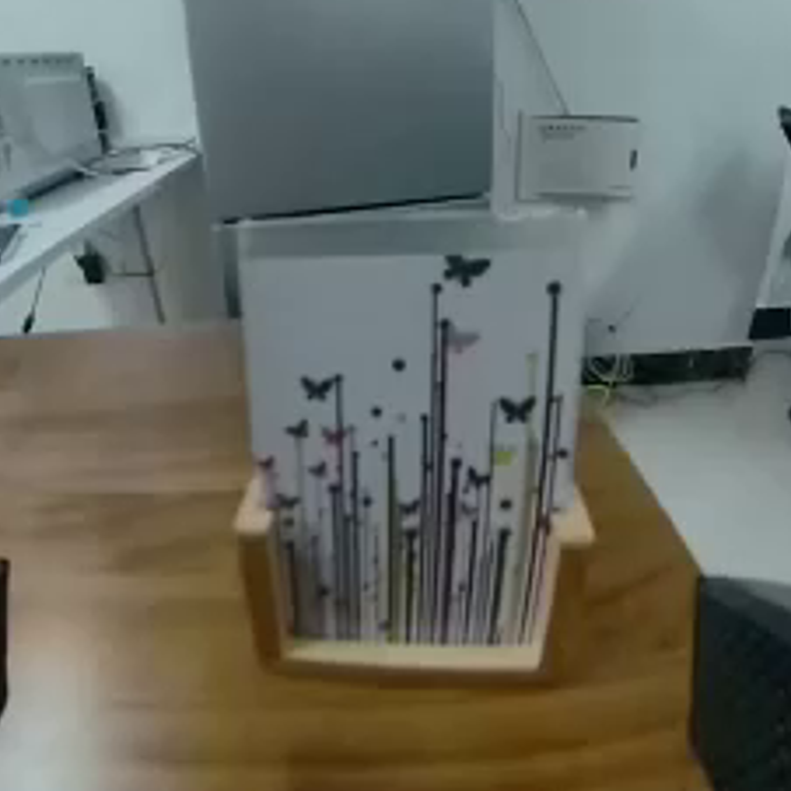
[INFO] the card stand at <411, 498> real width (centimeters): 9.4
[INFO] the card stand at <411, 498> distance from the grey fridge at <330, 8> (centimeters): 86.4
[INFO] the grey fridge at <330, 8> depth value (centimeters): 79.0
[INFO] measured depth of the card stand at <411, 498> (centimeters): 15.2
